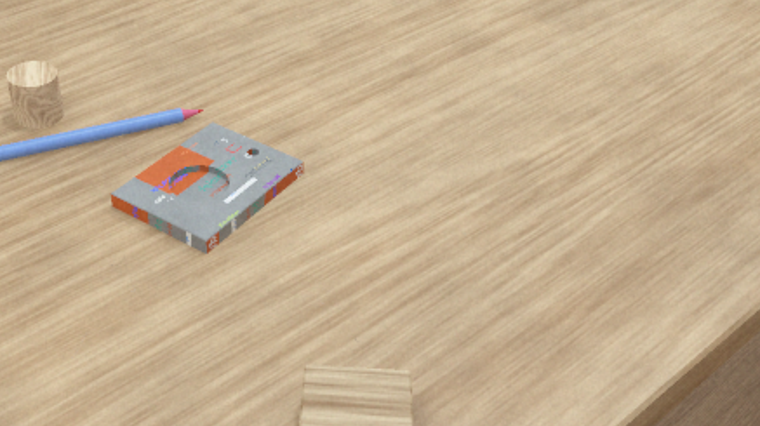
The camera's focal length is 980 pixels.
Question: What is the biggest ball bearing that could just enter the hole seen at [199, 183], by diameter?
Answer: about 3 cm

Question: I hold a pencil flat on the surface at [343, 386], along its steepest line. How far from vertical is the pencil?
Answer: about 90°

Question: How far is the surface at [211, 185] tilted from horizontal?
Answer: about 1°

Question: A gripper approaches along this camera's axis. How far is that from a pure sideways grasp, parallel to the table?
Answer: about 38°

